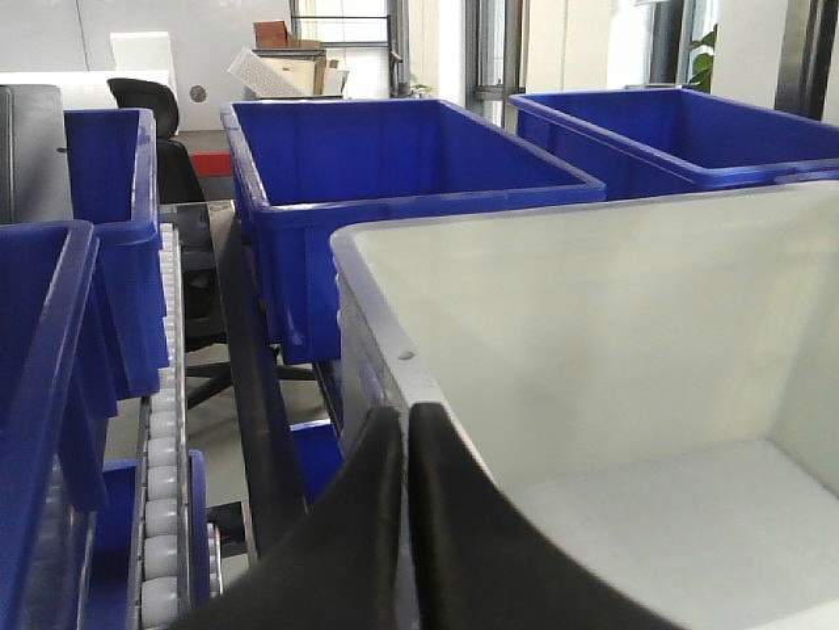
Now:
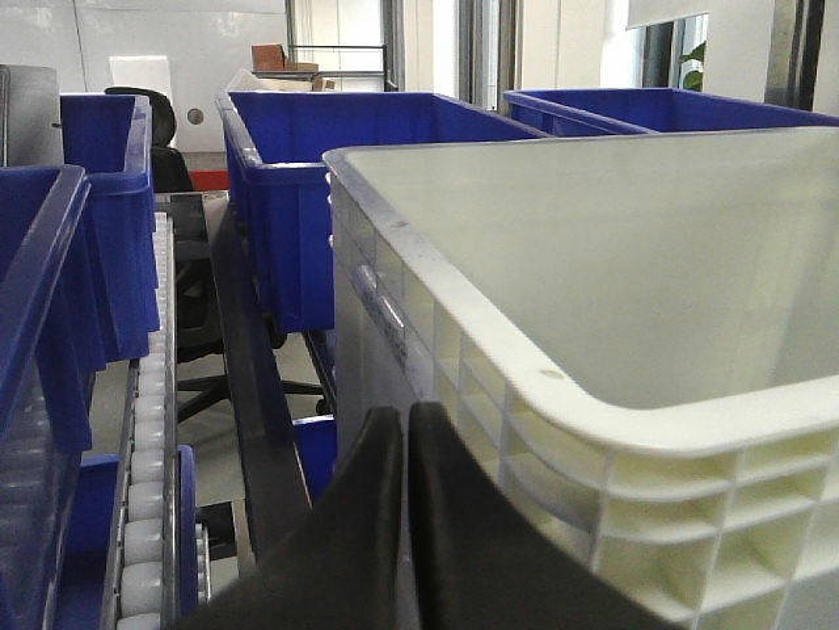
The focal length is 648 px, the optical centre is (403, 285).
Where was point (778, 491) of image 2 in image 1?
out of view
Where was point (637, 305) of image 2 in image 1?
[641, 361]
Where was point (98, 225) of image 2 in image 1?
[108, 278]
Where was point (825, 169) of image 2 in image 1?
[832, 223]
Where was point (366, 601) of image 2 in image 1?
on the gripper
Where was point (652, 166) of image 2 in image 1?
[657, 228]
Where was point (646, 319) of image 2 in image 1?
[650, 374]
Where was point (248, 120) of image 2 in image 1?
[252, 126]
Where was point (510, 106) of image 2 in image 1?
[517, 111]
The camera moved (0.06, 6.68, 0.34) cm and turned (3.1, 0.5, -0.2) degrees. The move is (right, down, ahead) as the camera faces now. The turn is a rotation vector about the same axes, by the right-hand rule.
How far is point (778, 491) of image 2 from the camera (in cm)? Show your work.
Match in image 1: out of view, so can't triangulate
Depth by eye: about 14.7 cm
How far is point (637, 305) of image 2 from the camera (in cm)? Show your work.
Match in image 1: (641, 361)
Lens distortion: small
Corrected for the turn = (641, 361) rotated by (-3.1, -0.5, 0.2) degrees = (636, 397)
Shift in y = 397 - 305 = 92 px
Pixels from centre = 397 - 285 = 112 px
Depth = (focal length * move down - pixels from centre * move ahead) / shift = (648 * 6.68 - 112 * 0.34) / 92 = (4328.64 - 38.08) / 92 = 4290.56 / 92 = 46.6 cm
